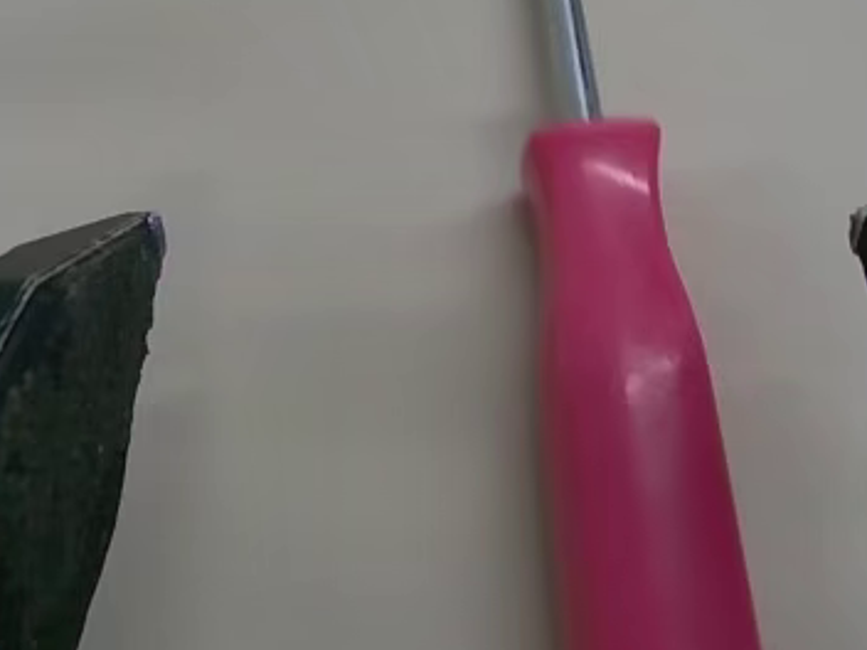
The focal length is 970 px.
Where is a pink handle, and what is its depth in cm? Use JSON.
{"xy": [644, 456], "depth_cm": 11.3}
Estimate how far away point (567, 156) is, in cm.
13.1
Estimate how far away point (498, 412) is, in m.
0.131
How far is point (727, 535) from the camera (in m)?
0.111
